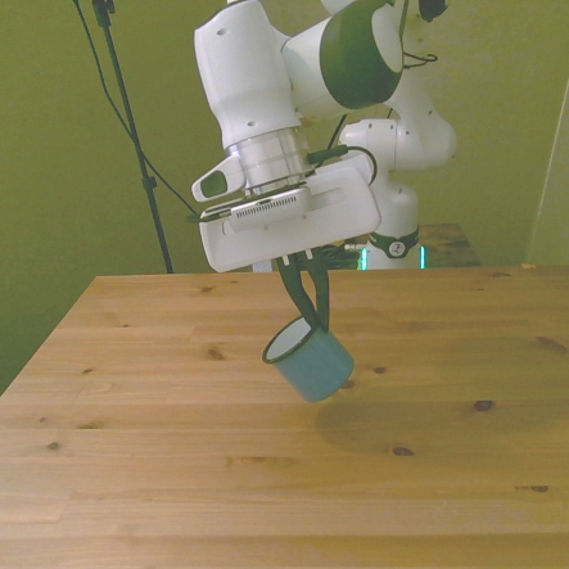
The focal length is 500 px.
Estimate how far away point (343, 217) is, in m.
0.53
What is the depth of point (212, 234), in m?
0.56
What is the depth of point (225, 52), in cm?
47.6
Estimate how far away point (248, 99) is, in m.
0.49
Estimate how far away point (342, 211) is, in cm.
52.9
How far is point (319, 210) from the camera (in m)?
0.53
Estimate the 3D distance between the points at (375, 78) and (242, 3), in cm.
14.5
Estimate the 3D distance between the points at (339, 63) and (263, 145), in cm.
11.0
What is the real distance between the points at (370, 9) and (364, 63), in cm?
5.5
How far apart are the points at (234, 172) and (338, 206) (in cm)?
11.2
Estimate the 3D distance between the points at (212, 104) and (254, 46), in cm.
7.0
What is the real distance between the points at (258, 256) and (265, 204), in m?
0.06
